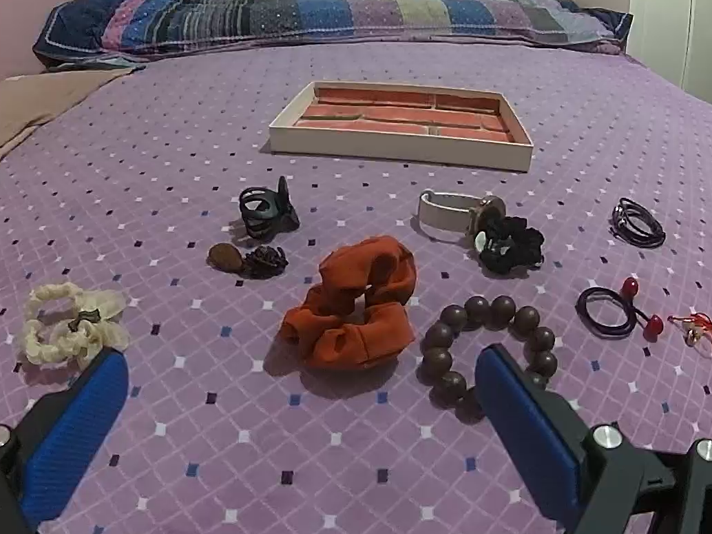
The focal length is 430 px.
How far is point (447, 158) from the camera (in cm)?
48.2
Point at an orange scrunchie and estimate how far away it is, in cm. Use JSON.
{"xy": [376, 269], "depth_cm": 25.6}
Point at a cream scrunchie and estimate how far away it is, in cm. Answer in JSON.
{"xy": [82, 344], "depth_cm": 25.5}
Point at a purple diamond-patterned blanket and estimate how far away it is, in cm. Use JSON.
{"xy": [257, 496], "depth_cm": 19.6}
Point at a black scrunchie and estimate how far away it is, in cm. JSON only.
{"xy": [514, 244], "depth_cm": 33.0}
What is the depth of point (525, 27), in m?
1.22
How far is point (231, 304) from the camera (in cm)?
30.7
